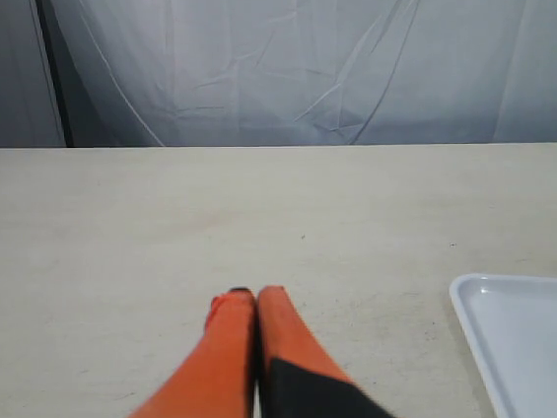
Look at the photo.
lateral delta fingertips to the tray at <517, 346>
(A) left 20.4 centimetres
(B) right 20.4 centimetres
(B)

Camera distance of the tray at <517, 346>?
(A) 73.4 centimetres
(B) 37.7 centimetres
(B)

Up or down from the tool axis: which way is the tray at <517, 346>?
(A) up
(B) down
(B)

